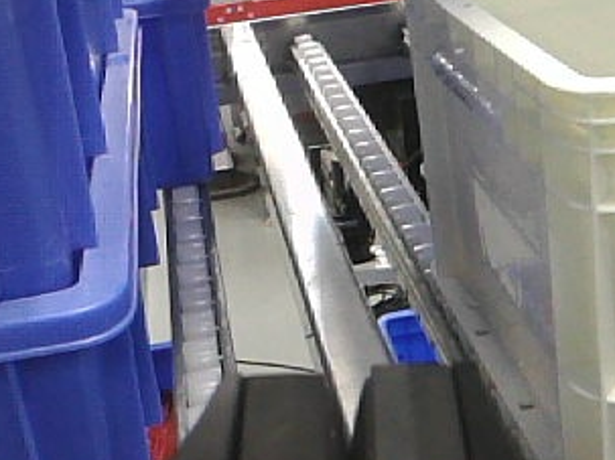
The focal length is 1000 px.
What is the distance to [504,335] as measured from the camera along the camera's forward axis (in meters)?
0.531

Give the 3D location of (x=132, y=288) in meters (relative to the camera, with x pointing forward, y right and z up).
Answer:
(0.396, -0.068, -0.023)

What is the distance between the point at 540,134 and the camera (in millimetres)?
379

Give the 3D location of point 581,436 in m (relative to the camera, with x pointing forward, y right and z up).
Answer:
(0.423, 0.114, -0.086)

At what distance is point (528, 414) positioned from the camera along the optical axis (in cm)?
50.0

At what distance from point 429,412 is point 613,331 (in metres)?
0.305

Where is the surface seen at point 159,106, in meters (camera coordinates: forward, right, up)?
(0.930, -0.137, 0.114)

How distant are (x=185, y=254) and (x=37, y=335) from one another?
43.1 centimetres

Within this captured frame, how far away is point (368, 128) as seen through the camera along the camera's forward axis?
899 millimetres

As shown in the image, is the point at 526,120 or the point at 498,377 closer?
the point at 526,120

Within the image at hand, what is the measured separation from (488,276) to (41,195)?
0.845ft

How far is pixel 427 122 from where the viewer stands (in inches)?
23.21

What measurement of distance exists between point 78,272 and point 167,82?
56.4cm

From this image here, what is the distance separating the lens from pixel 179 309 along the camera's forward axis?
713mm

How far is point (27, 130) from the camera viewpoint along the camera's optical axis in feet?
1.179

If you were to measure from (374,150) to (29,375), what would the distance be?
515 millimetres

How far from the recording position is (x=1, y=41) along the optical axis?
34.1 centimetres

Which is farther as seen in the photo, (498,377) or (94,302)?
(498,377)

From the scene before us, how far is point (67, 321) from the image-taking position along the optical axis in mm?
371

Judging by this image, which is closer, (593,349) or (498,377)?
(593,349)
